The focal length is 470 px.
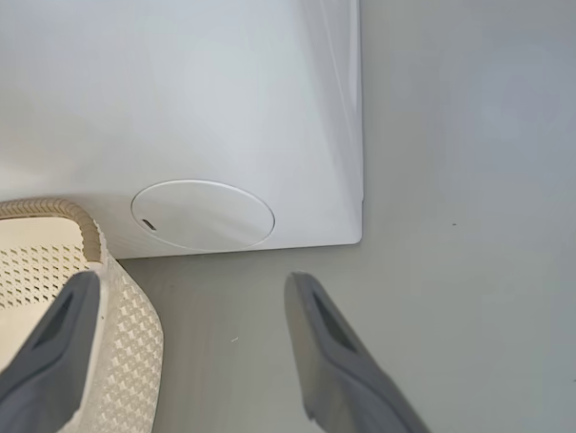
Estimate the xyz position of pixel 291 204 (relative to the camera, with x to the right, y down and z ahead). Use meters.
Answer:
(0.002, -0.008, 0.327)

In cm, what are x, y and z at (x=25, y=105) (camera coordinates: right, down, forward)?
(-14.6, -6.3, 23.7)

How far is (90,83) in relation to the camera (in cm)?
22.4

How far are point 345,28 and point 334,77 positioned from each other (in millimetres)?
89

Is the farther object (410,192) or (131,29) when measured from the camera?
(410,192)

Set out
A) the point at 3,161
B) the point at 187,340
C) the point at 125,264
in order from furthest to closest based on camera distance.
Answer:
1. the point at 125,264
2. the point at 187,340
3. the point at 3,161

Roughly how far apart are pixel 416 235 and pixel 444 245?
21 mm

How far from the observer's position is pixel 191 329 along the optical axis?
0.395 m

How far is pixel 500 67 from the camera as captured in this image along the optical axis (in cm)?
44.8

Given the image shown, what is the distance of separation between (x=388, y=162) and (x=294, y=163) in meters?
0.166

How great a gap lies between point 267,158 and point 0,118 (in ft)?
0.529

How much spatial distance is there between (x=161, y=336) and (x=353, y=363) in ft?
1.080

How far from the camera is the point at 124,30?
197 mm

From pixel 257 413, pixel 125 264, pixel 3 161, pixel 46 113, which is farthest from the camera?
pixel 125 264

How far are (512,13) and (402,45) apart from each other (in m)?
0.095

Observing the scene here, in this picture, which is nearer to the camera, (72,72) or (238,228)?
(72,72)

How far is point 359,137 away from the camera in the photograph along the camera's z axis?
389 mm

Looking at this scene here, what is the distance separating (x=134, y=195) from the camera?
319mm

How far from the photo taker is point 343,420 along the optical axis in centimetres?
7.6

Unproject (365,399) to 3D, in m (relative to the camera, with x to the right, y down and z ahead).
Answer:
(0.011, 0.027, 0.073)

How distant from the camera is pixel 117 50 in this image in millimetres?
206

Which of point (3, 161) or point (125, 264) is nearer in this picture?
point (3, 161)

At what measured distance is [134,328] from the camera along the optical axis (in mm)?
326
